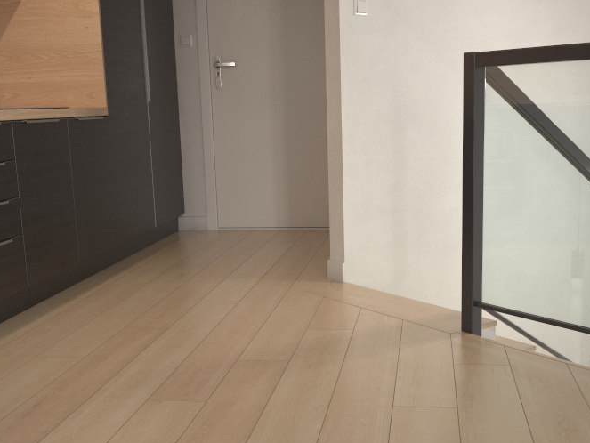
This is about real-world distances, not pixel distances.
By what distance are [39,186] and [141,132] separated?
4.22 feet

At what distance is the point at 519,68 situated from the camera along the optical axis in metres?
2.59

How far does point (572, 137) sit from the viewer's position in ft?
8.02

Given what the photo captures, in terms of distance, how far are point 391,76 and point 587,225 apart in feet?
5.22

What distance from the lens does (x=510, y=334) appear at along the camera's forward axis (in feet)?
14.8

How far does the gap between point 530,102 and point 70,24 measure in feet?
8.47

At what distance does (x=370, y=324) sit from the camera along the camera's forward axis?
3024mm

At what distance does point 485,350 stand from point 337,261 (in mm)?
1223

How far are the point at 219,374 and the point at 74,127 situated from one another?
70.5 inches

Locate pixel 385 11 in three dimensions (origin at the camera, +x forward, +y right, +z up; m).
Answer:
(3.72, 0.43, 0.98)

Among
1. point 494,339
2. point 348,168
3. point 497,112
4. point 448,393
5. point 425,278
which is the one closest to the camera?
point 448,393

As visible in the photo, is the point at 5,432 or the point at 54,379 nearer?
the point at 5,432

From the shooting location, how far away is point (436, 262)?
4.10m

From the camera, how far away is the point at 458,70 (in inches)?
159

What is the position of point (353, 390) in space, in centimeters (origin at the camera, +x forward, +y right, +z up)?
(233, 18, -50)

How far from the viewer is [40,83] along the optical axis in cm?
424

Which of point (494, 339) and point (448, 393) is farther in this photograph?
point (494, 339)

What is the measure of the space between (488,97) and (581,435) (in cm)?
122

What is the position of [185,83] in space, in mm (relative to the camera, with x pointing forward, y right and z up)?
(5364, -731, 925)

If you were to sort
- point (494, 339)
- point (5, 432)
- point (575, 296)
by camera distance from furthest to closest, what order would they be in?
point (494, 339) → point (575, 296) → point (5, 432)

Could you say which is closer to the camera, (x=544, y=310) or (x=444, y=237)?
(x=544, y=310)

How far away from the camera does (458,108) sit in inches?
160

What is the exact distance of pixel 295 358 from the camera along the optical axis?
264 cm
